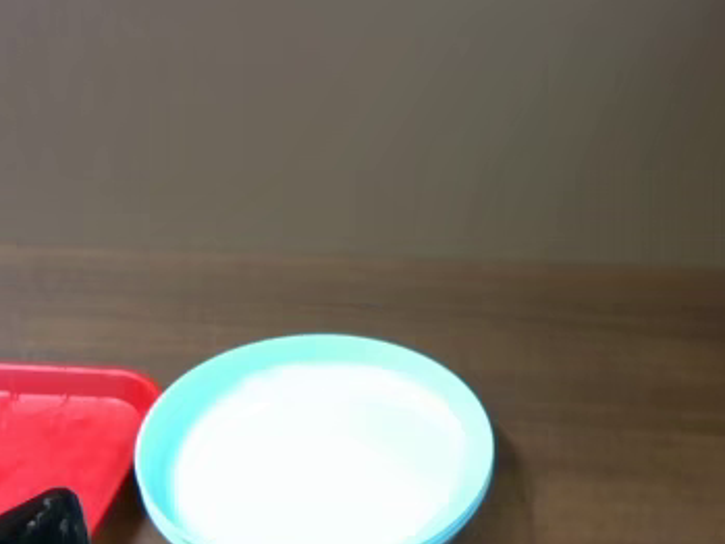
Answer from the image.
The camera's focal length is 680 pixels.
The nearer to the camera, of the point at column 171, row 171 and the plates located at column 316, row 461, is the plates located at column 316, row 461.
The Euclidean distance from the point at column 223, row 86 to the plates located at column 316, row 461 measures 350 millimeters.
From where the picture was taken, the point at column 204, row 536 is about 317 millimeters away.
The z-distance from the camera to the point at column 640, row 445 is 383 millimeters.
The segment joining the point at column 204, row 536 and the point at column 605, row 472 has a length of 213 millimeters.
The distance from the camera to the point at column 304, row 395 comes out to 411 millimeters.
Of the point at column 223, row 86 and the point at column 605, row 472, the camera is closer to the point at column 605, row 472.
The distance from the point at column 46, row 32 to the point at column 171, row 171 is 147 millimeters.
